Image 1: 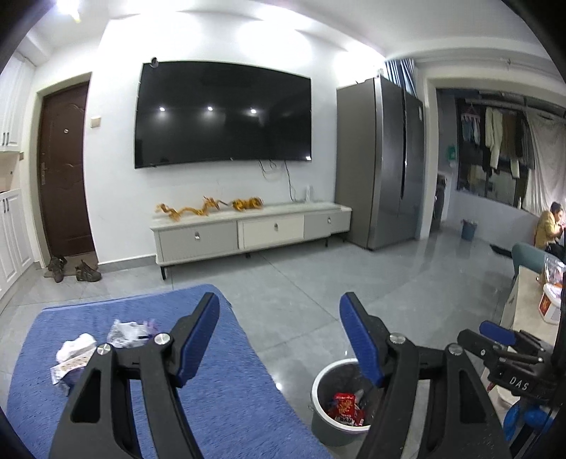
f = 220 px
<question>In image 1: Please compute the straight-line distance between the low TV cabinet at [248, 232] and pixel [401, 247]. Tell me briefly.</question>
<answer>roughly 5.5 feet</answer>
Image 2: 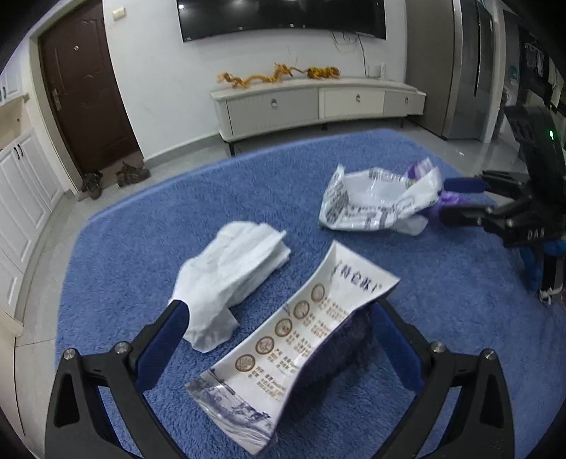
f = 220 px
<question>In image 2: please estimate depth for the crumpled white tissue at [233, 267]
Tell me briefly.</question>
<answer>It's 0.5 feet away.</answer>
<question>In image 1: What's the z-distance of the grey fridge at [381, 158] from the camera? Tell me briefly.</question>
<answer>Close to 5.6 feet.</answer>
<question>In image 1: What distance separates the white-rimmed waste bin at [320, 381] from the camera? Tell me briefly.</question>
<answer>Looks like 1.6 feet.</answer>
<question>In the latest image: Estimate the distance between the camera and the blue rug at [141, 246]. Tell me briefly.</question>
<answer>Estimated at 0.7 feet.</answer>
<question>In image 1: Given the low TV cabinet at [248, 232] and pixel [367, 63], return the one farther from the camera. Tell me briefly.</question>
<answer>Pixel [367, 63] is further away.</answer>
